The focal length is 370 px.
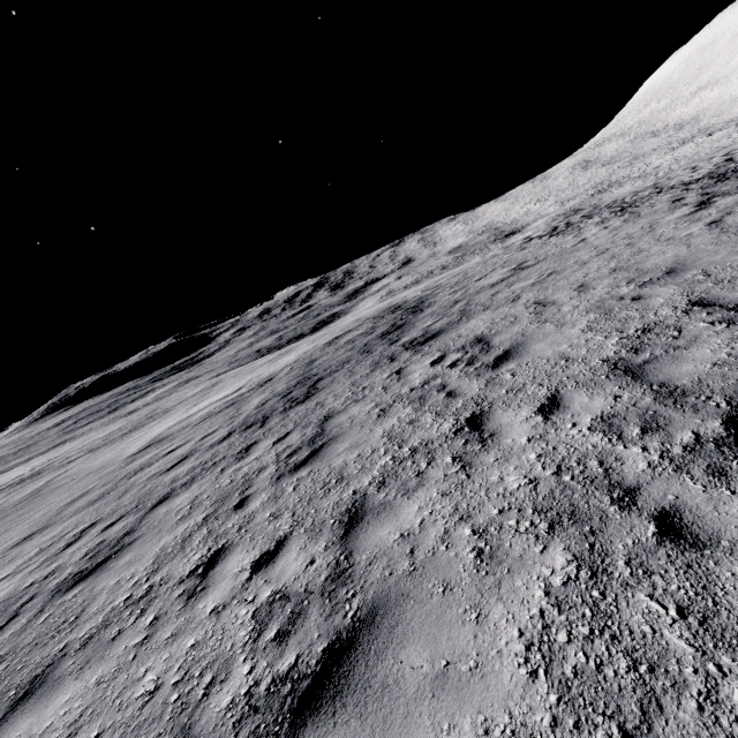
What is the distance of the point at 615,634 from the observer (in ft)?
7.55

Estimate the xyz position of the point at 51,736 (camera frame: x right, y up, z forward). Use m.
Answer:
(-2.97, -3.44, 3.45)

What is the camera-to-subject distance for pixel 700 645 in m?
2.09

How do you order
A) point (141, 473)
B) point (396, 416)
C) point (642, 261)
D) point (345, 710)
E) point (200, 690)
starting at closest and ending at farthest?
1. point (345, 710)
2. point (200, 690)
3. point (396, 416)
4. point (642, 261)
5. point (141, 473)

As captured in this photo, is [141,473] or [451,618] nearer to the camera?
[451,618]

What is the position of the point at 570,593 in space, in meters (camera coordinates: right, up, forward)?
(1.44, -1.61, 2.64)

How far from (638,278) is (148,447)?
54.4 ft

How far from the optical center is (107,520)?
8523mm

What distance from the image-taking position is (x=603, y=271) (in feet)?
32.2

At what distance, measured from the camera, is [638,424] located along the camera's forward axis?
12.8ft

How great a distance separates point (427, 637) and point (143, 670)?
303 cm

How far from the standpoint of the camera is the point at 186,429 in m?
14.5

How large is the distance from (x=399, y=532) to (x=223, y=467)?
19.1 feet

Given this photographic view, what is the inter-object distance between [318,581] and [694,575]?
3.10 metres

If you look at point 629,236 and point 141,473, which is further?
point 629,236

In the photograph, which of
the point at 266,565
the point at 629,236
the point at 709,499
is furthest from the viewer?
the point at 629,236

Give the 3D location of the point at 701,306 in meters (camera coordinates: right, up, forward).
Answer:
(5.17, 0.98, 5.73)

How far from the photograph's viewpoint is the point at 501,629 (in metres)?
2.62

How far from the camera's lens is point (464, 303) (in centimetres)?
1404

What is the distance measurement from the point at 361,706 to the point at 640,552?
2263 millimetres

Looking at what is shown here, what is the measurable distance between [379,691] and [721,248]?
33.1ft

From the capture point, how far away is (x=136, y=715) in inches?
128
